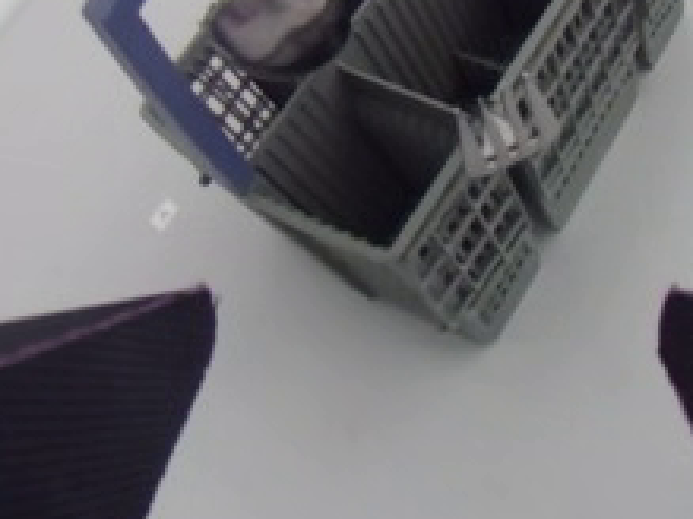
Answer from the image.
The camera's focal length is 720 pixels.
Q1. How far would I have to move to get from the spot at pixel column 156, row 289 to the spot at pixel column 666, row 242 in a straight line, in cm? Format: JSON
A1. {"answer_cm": 28.3}

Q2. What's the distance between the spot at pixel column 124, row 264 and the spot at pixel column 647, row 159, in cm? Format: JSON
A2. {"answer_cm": 31.1}

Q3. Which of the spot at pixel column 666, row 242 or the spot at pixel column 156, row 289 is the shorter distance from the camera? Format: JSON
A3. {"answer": "spot at pixel column 666, row 242"}

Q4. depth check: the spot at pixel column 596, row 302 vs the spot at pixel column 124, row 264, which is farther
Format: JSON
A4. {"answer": "spot at pixel column 124, row 264"}

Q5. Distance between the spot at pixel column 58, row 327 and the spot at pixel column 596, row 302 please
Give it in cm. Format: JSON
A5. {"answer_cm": 26.7}

